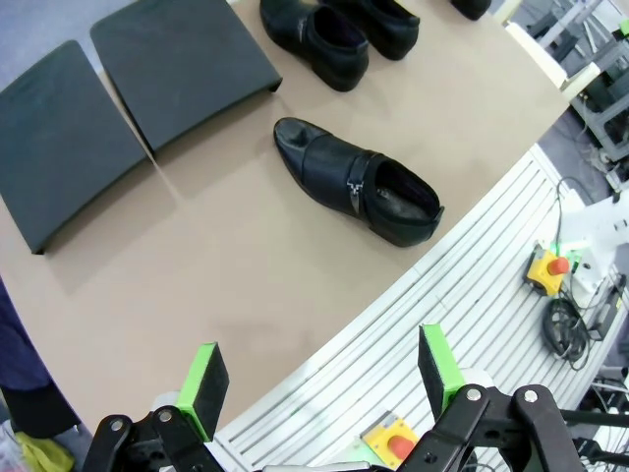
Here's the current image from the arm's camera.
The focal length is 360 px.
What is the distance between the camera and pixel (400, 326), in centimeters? Approximately 64.3 centimeters
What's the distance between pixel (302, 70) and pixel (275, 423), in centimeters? Approximately 61.7 centimeters
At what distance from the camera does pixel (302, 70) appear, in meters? Approximately 0.573 meters
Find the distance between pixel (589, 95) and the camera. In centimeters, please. Approximately 177.1 centimeters
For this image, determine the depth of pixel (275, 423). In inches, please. Approximately 22.4 inches
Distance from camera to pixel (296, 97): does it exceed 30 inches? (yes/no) No
